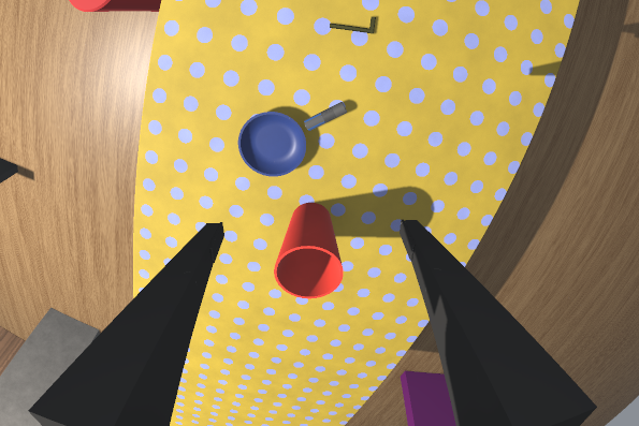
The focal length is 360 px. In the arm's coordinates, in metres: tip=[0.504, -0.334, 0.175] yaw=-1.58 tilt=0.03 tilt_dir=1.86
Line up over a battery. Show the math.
Battery: at (324, 116)
Going straight down, the gripper lands at: (316, 105)
Offset right in the image ≈ 0.010 m
Offset up in the image ≈ -0.010 m
Image right, in the arm's axes = (cos(yaw), sin(yaw)) = (cos(-1.58), sin(-1.58)) = (-0.009, -1.000)
Image up, in the arm's axes = (-sin(yaw), cos(yaw)) = (1.000, -0.009)
Move = offset right × image right + offset up × image up = 0.010 × (-0.009, -1.000) + (-0.010) × (1.000, -0.009) = (-0.010, -0.010) m
Target = tip + move = (0.504, -0.334) + (-0.010, -0.010) = (0.494, -0.344) m
Length of the move = √((-0.010)² + (-0.010)²) = 0.014 m
Lined up before the move (within 0.02 m)? 0.014 < 0.02, so yes
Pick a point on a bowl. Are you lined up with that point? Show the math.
Bowl: at (272, 144)
Going straight down, the gripper lands at: (316, 105)
Offset right in the image ≈ -0.054 m
Offset up in the image ≈ -0.046 m
Image right, in the arm's axes = (cos(yaw), sin(yaw)) = (cos(-1.58), sin(-1.58)) = (-0.009, -1.000)
Image up, in the arm's axes = (-sin(yaw), cos(yaw)) = (1.000, -0.009)
Move = offset right × image right + offset up × image up = -0.054 × (-0.009, -1.000) + (-0.046) × (1.000, -0.009) = (-0.046, 0.054) m
Target = tip + move = (0.504, -0.334) + (-0.046, 0.054) = (0.458, -0.280) m
Length of the move = √((-0.046)² + 0.054²) = 0.071 m
Lined up (within 0.02 m)? 0.071 ≥ 0.02, so no
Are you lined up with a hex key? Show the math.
Hex key: at (356, 28)
Going straight down, the gripper lands at: (316, 105)
Offset right in the image ≈ 0.046 m
Offset up in the image ≈ 0.090 m
Image right, in the arm's axes = (cos(yaw), sin(yaw)) = (cos(-1.58), sin(-1.58)) = (-0.009, -1.000)
Image up, in the arm's axes = (-sin(yaw), cos(yaw)) = (1.000, -0.009)
Move = offset right × image right + offset up × image up = 0.046 × (-0.009, -1.000) + 0.090 × (1.000, -0.009) = (0.090, -0.047) m
Target = tip + move = (0.504, -0.334) + (0.090, -0.047) = (0.594, -0.381) m
Length of the move = √(0.090² + (-0.047)²) = 0.102 m
Lined up (within 0.02 m)? 0.102 ≥ 0.02, so no
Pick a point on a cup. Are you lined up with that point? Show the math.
Cup: at (309, 264)
Going straight down, the gripper lands at: (316, 105)
Offset right in the image ≈ -0.008 m
Offset up in the image ≈ -0.183 m
Image right, in the arm's axes = (cos(yaw), sin(yaw)) = (cos(-1.58), sin(-1.58)) = (-0.009, -1.000)
Image up, in the arm's axes = (-sin(yaw), cos(yaw)) = (1.000, -0.009)
Move = offset right × image right + offset up × image up = -0.008 × (-0.009, -1.000) + (-0.183) × (1.000, -0.009) = (-0.183, 0.010) m
Target = tip + move = (0.504, -0.334) + (-0.183, 0.010) = (0.321, -0.324) m
Length of the move = √((-0.183)² + 0.010²) = 0.183 m
Lined up (within 0.02 m)? 0.183 ≥ 0.02, so no
